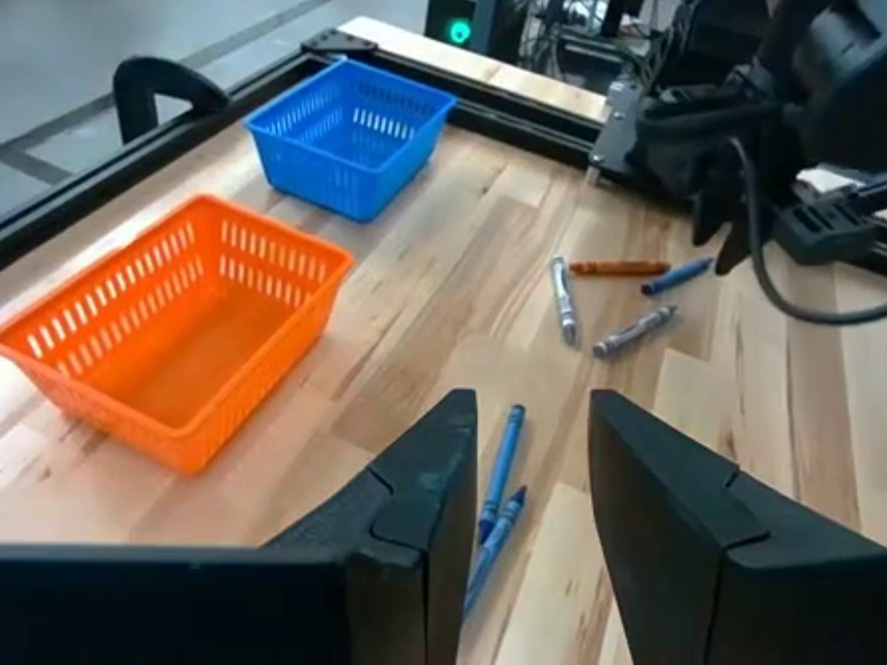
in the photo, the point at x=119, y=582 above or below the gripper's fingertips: below
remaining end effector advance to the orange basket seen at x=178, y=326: 0.268m
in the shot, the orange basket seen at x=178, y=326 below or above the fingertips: above
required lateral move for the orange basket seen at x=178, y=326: left
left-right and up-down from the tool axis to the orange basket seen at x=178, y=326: 0.194m to the left / 0.087m down
